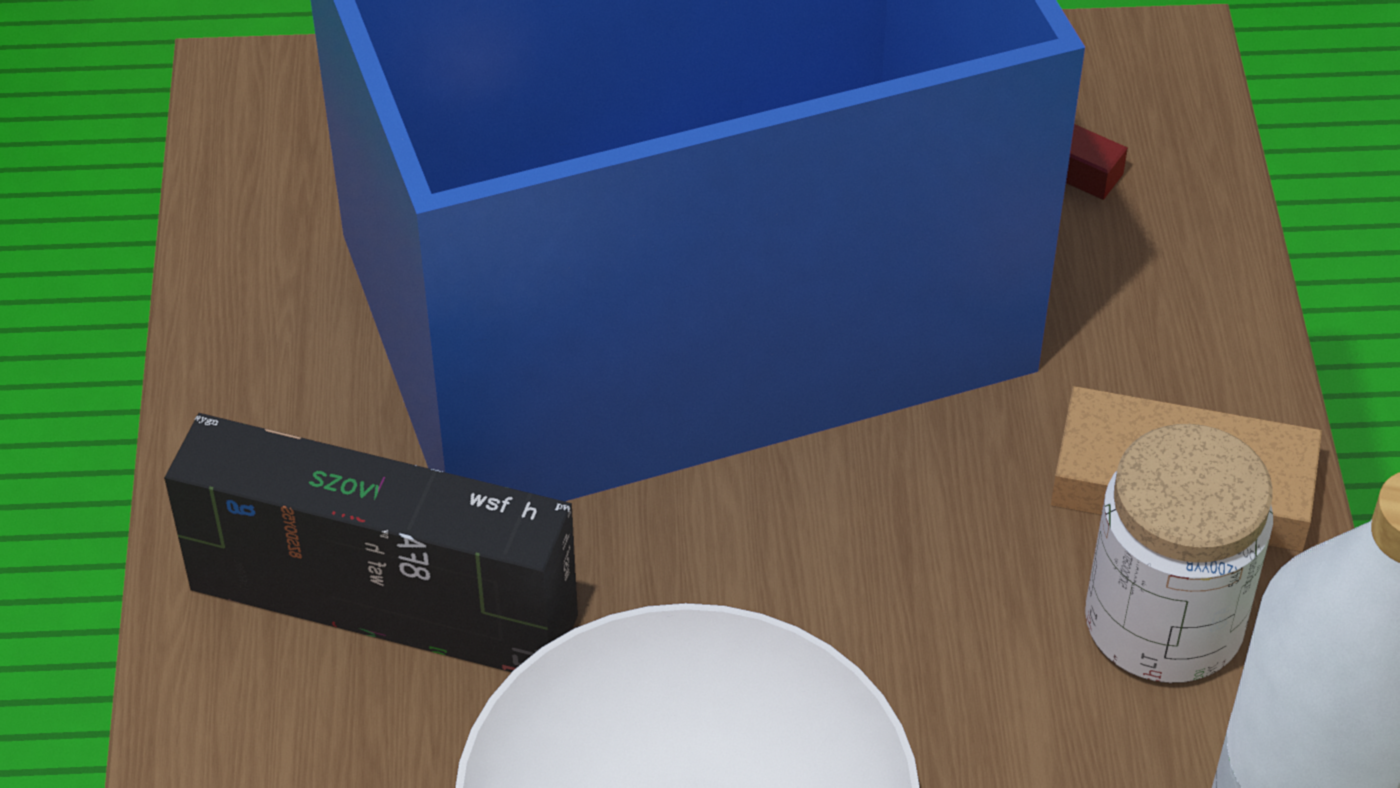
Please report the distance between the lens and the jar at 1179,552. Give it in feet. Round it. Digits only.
4
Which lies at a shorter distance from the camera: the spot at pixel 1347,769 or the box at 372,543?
spot at pixel 1347,769
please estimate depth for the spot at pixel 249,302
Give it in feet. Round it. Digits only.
5
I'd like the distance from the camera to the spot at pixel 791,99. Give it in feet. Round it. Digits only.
5
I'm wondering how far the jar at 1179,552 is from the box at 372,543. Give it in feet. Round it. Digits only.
1
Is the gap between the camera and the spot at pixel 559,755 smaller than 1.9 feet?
No
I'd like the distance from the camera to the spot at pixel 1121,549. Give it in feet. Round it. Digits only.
4
